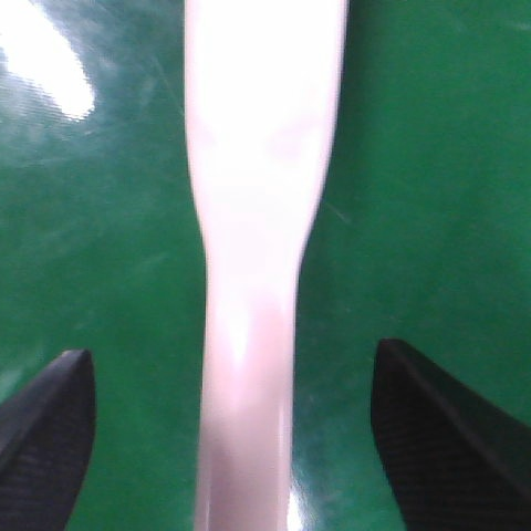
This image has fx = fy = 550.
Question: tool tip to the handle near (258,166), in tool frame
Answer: 0.7 cm right, 4.0 cm up and 4.0 cm forward in the gripper frame.

